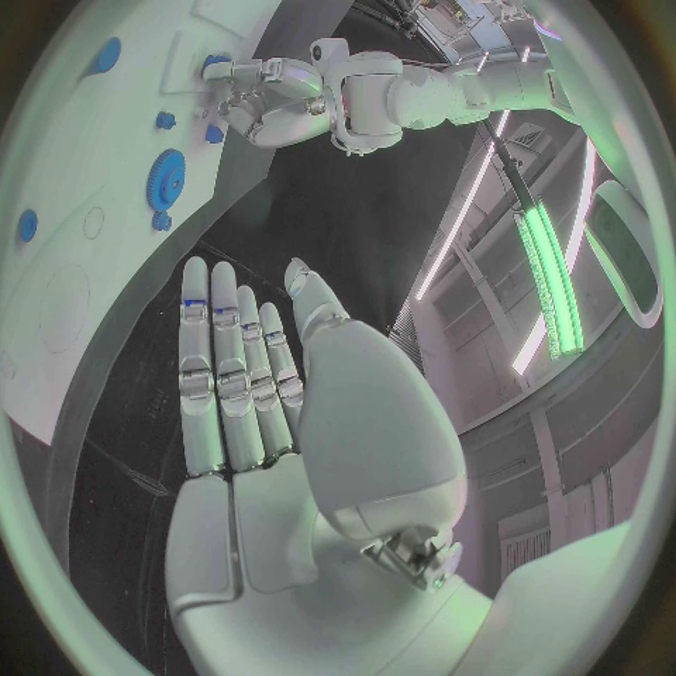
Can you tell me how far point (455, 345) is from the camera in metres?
2.378

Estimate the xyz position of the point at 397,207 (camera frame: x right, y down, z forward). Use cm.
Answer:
(39.2, -61.7, 98.5)

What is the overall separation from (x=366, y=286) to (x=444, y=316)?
1963mm

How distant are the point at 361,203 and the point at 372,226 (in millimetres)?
122

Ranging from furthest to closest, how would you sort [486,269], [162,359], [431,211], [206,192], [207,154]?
1. [486,269]
2. [431,211]
3. [162,359]
4. [206,192]
5. [207,154]

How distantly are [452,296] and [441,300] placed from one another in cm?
17.6

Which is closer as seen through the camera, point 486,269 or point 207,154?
point 207,154

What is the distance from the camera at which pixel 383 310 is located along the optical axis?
47.48 inches

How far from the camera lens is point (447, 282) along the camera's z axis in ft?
7.665

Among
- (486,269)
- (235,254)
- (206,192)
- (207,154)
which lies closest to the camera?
(207,154)

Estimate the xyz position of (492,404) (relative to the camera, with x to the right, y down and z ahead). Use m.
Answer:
(1.939, 0.652, 1.753)

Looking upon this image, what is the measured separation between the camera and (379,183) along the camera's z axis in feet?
2.959

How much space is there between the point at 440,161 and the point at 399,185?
413 millimetres

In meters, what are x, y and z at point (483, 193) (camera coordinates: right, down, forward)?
(2.424, -1.842, 2.110)

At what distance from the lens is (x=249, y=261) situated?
84.7 cm

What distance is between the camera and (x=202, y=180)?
0.228 metres

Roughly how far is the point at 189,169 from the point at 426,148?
52.14 inches

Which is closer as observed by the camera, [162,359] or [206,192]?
[206,192]

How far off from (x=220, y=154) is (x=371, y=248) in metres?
0.911

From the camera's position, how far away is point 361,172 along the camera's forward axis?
851 mm

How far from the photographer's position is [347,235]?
3.165ft

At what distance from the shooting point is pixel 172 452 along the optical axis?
48.9cm

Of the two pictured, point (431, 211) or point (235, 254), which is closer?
point (235, 254)
